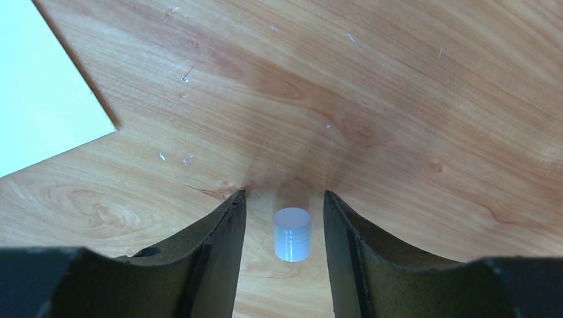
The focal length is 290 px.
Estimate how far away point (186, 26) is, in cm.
11.8
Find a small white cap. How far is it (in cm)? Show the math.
Position in the image: (292, 218)
Opposite edges: (292, 207), (292, 261)
Size in the image = 261 - 207 = 54 px
Real size: about 2.8 cm
Distance = focal length * real size / size in the image = 290 * 2.8 / 54 = 15.0 cm
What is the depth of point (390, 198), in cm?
15.9
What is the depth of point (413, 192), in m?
0.158
